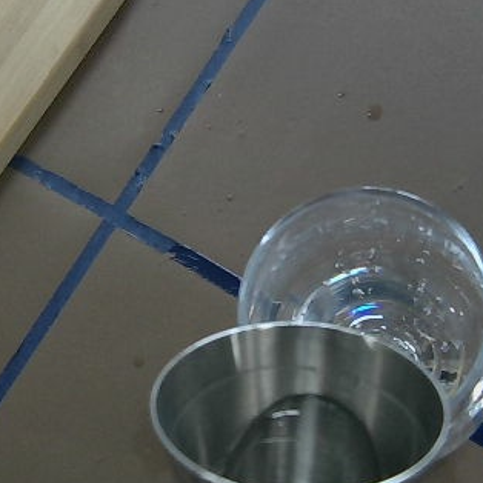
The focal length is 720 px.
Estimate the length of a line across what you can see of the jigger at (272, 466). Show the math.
True size ≈ 5.6 cm
Edges: (174, 466), (428, 466)
Size in pixels = 428 - 174 = 254 px
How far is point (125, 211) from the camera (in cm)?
42.3
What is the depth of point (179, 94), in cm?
43.8
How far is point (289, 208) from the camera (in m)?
0.401
